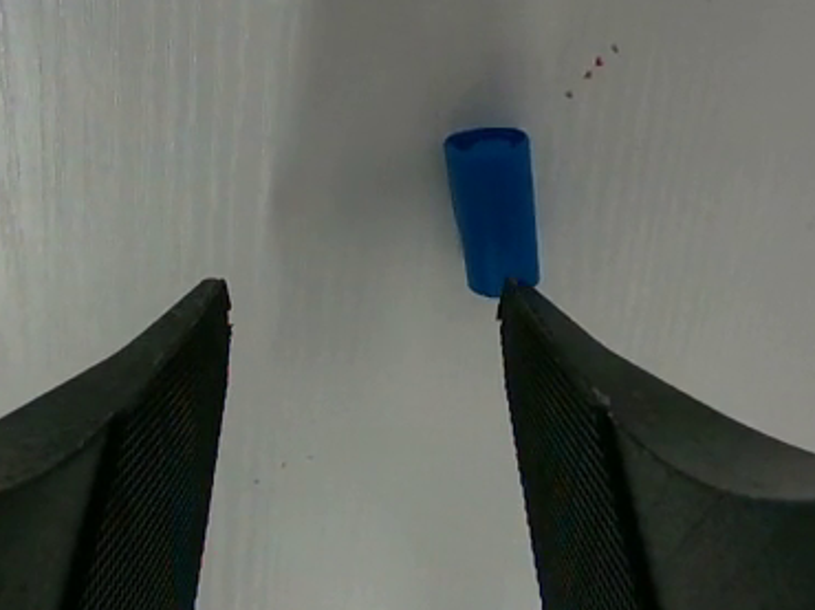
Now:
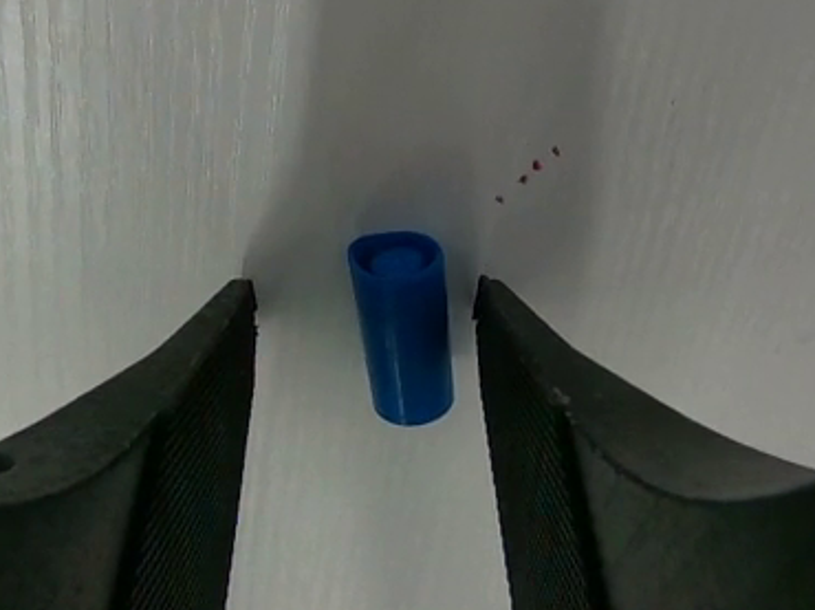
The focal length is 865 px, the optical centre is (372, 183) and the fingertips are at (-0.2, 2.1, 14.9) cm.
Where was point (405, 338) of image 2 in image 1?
[500, 215]
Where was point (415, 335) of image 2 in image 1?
[508, 213]
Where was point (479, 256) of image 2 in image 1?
[551, 147]
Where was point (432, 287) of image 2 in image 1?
[522, 166]
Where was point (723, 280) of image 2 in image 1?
[760, 159]
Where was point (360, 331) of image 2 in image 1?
[449, 217]
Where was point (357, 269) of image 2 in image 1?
[455, 152]
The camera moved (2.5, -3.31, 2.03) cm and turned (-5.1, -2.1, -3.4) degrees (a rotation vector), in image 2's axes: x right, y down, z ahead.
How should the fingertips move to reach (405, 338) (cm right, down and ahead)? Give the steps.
Match in image 1: (500, 215)
Lens distortion: small
Corrected for the turn = (500, 215) rotated by (5.1, 2.1, 3.4) degrees = (533, 146)
Shift in y = 146 - 338 = -192 px
Pixels from centre = 146 - 183 = -37 px
Depth = (focal length · move down - pixels from centre · move ahead) / shift = (865 · (-3.31) - (-37) · 2.03) / (-192) = (-2863.15 - (-75.11)) / (-192) = -2788.04 / (-192) = 14.5 cm
Right of the camera = (x - centre x) · depth / focal length = (405 - 372) · 14.5 / 865 = 0.6 cm
Down from the camera = (y - centre y) · depth / focal length = (338 - 183) · 14.5 / 865 = 2.6 cm
Offset = (right, down, depth) - fingertips = (0.6, 2.6, 14.5) - (-0.2, 2.1, 14.9) = (0.8, 0.5, -0.4) cm
Is that point where the fingertips would close? yes
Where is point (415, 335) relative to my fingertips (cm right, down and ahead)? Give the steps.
Match in image 1: (508, 213)
Lens distortion: small
Corrected for the turn = (508, 213) rotated by (5.1, 2.1, 3.4) degrees = (541, 145)
Shift in y = 145 - 335 = -190 px
Pixels from centre = 145 - 183 = -38 px
Depth = (focal length · move down - pixels from centre · move ahead) / shift = (865 · (-3.31) - (-38) · 2.03) / (-190) = (-2863.15 - (-77.14)) / (-190) = -2786.01 / (-190) = 14.7 cm
Right of the camera = (x - centre x) · depth / focal length = (415 - 372) · 14.7 / 865 = 0.7 cm
Down from the camera = (y - centre y) · depth / focal length = (335 - 183) · 14.7 / 865 = 2.6 cm
Offset = (right, down, depth) - fingertips = (0.7, 2.6, 14.7) - (-0.2, 2.1, 14.9) = (0.9, 0.5, -0.2) cm
Is that point where the fingertips would close? yes
